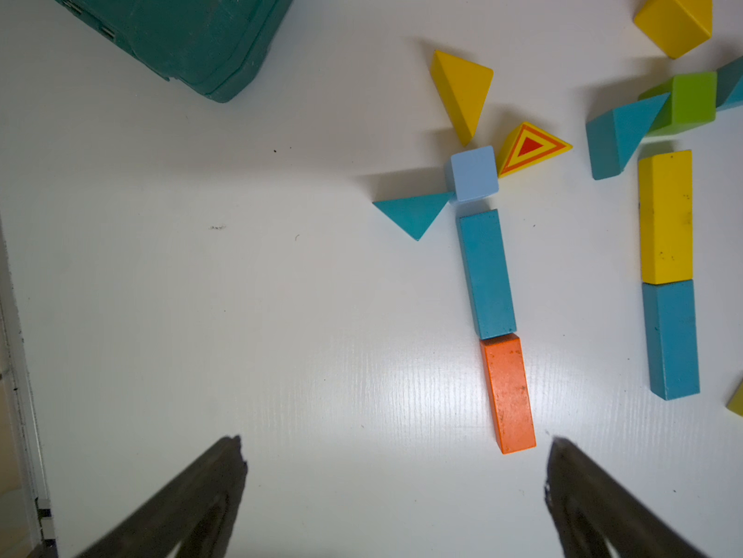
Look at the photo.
Prompt: The orange bar — how wide is it in reality? (in mm) Reply in plain English.
Response: Width-wise, the orange bar comes in at 31 millimetres.

Prompt: How long is the orange bar physically? (in mm) Reply in plain English.
Response: End to end, the orange bar spans about 92 millimetres.

Prompt: Which is farther away in this picture, the orange bar or the pale blue cube? Reply in plain English.
Response: Of the orange bar and the pale blue cube, the more remote from the camera is the orange bar.

